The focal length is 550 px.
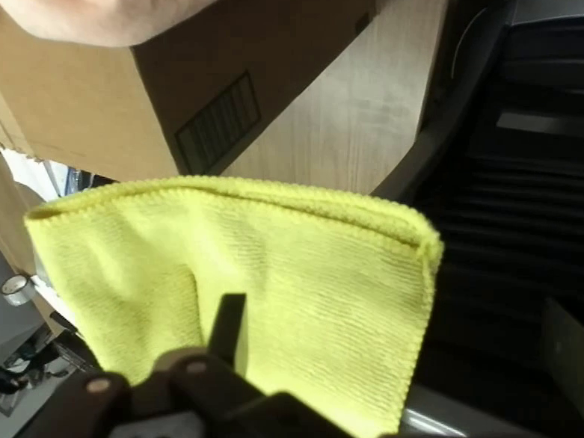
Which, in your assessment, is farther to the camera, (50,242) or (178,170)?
(178,170)

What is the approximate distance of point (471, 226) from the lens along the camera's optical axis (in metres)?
0.414

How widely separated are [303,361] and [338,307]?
27mm

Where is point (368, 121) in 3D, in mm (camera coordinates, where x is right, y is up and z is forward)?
(79, 101, 574)

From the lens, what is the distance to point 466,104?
0.545 m

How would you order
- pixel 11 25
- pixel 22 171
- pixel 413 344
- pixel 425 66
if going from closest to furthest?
pixel 413 344 < pixel 11 25 < pixel 425 66 < pixel 22 171

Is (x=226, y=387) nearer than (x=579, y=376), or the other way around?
(x=226, y=387)

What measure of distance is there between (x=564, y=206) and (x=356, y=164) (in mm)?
244

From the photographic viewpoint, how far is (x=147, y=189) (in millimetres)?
204

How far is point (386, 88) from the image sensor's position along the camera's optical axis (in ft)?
1.751

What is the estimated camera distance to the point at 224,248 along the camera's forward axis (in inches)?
8.24

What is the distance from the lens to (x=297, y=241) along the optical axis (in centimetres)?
20.4

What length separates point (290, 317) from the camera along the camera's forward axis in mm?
212

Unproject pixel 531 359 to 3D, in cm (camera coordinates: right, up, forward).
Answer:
(12.6, -7.4, 28.6)

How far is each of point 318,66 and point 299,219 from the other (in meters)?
0.259

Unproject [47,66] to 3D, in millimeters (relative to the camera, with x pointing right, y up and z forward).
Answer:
(-145, 90, 328)

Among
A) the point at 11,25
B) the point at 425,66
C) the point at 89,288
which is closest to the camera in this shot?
the point at 89,288

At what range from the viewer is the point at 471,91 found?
1.821 ft

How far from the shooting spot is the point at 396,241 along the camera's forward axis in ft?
0.627

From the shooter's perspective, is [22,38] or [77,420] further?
[22,38]

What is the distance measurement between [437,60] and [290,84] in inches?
6.47

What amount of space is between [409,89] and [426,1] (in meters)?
0.086

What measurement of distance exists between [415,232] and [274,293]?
0.201 ft
